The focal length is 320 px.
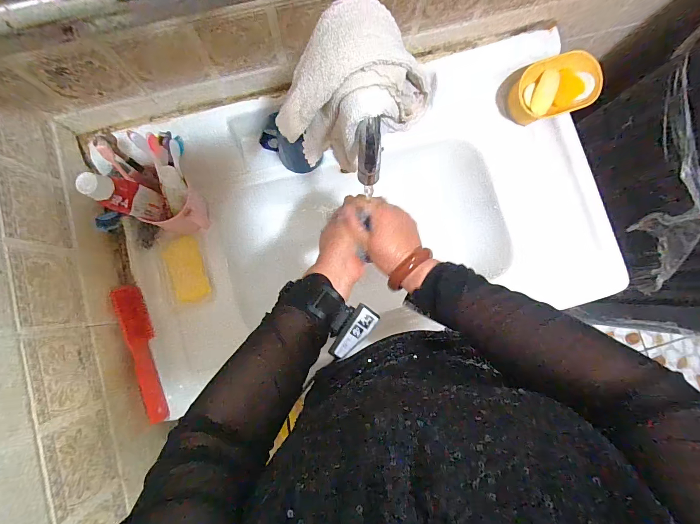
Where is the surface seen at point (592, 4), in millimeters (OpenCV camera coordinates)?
(393, -417, 525)

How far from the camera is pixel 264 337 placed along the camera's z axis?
0.345 meters

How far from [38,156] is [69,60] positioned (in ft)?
0.425

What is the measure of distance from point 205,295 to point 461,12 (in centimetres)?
59.2

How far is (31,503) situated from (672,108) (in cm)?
103.6

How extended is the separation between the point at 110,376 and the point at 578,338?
553 mm

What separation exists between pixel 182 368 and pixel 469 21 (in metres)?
0.704

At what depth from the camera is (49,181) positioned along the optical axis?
0.422 metres

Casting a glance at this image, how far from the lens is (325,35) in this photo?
257 mm

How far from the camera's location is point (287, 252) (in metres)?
0.624

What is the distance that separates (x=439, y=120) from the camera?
0.666 m

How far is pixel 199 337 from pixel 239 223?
204mm

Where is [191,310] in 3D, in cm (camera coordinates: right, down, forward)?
(-26.2, 8.1, 53.7)

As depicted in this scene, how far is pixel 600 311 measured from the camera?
837mm

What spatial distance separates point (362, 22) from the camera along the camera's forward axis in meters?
0.246

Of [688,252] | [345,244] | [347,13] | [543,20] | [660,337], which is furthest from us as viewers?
[660,337]

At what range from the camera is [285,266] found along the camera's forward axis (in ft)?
2.045

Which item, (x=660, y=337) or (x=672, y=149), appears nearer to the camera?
(x=672, y=149)

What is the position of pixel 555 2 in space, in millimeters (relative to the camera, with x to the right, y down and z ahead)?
(319, -403, 502)

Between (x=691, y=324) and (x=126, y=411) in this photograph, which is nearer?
(x=126, y=411)

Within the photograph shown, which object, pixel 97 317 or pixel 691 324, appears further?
pixel 691 324

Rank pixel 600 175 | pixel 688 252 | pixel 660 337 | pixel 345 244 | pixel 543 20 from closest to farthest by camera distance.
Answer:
pixel 345 244 → pixel 543 20 → pixel 688 252 → pixel 600 175 → pixel 660 337

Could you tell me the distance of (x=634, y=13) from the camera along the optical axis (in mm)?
572
